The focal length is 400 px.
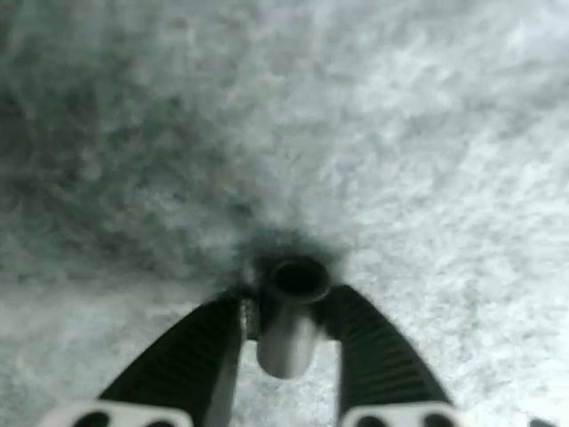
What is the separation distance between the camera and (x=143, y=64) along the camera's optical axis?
0.241 ft

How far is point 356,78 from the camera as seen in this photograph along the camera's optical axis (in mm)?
75

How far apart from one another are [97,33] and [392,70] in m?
0.053

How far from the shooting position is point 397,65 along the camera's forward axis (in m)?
0.074

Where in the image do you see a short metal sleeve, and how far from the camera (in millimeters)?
[286, 342], 110 millimeters

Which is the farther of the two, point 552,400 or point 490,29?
point 552,400

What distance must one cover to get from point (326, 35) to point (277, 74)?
1.1 cm

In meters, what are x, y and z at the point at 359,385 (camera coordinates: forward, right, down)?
(0.084, 0.013, 0.036)

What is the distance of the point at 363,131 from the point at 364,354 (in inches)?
1.99

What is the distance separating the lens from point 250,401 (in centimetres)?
16.1

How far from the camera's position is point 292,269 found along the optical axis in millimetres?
105

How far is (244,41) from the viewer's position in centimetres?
7.1

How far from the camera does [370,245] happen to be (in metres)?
0.105

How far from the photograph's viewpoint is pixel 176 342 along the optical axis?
0.091 m

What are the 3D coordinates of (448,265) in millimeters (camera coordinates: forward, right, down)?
(111, 42, 14)

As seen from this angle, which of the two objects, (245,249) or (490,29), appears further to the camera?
(245,249)

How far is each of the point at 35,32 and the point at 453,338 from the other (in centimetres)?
13.7

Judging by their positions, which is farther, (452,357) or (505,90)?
(452,357)
